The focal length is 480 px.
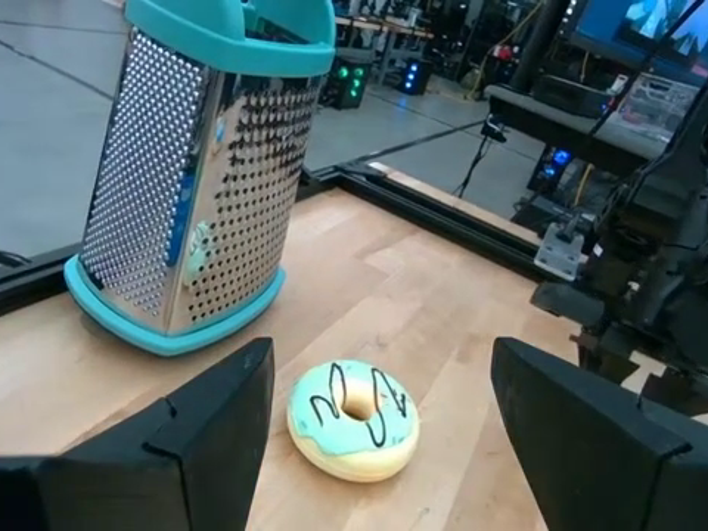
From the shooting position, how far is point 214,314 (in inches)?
12.50

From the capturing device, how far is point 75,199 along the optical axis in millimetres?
2052

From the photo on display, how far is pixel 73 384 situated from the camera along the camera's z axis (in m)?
0.277

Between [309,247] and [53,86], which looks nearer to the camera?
[309,247]

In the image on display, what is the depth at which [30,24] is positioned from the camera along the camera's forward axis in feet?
14.084

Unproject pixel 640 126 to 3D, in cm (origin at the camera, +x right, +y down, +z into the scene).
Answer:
(62.0, -30.1, 104.8)

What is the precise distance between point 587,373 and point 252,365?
0.199ft

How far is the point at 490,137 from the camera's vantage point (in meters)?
1.138

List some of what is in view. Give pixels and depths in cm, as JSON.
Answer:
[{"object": "grater", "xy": [205, 176], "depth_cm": 25.3}]

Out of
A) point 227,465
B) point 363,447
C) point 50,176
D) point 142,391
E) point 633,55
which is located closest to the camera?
point 227,465

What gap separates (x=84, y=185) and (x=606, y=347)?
2383 mm

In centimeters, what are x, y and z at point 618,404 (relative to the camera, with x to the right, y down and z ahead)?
(4.0, 2.1, 7.4)

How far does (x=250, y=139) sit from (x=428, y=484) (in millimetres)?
229

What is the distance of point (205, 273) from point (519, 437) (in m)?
0.234

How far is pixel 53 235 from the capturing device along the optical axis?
1791mm

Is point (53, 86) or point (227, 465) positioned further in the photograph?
point (53, 86)

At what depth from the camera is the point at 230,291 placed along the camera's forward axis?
0.324 meters

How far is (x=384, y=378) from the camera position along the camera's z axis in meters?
0.316
